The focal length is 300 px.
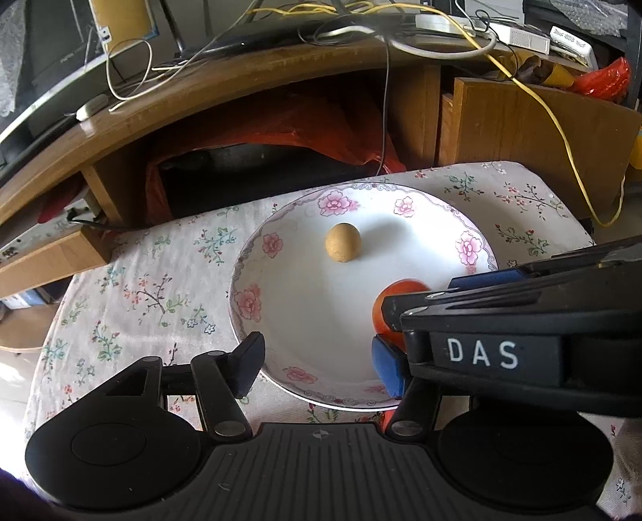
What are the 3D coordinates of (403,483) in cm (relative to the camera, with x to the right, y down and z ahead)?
(1.6, 4.0, 4.4)

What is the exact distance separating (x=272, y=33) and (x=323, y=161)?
0.185 meters

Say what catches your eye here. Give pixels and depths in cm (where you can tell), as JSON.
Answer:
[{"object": "small tan fruit", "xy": [342, 243], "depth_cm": 21.6}, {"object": "white flowered plate", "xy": [281, 385], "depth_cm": 14.9}, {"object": "red fruit", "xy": [397, 286]}, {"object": "curved wooden desk", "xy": [201, 92], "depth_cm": 21.5}, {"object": "wooden panel", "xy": [522, 132], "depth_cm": 26.5}]

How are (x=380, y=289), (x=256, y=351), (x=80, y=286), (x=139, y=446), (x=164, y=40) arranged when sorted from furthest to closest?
(x=164, y=40) → (x=80, y=286) → (x=380, y=289) → (x=256, y=351) → (x=139, y=446)

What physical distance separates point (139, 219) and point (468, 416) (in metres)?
0.390

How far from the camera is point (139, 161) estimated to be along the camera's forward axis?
327mm

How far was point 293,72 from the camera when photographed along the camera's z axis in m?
0.227

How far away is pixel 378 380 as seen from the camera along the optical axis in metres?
0.165

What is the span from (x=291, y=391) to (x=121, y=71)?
74.3 cm

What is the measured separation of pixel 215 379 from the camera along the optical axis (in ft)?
0.275

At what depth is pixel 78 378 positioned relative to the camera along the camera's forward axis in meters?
0.190

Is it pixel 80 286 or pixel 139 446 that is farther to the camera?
pixel 80 286

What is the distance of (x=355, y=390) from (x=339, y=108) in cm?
39.3

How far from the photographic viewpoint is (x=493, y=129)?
0.265m

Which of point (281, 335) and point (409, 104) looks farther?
point (409, 104)

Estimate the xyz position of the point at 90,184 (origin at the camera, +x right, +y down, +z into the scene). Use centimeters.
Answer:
(-26.4, -9.9, 25.9)

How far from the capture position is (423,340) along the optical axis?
0.086 m

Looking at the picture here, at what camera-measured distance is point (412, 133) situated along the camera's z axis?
39.3 centimetres
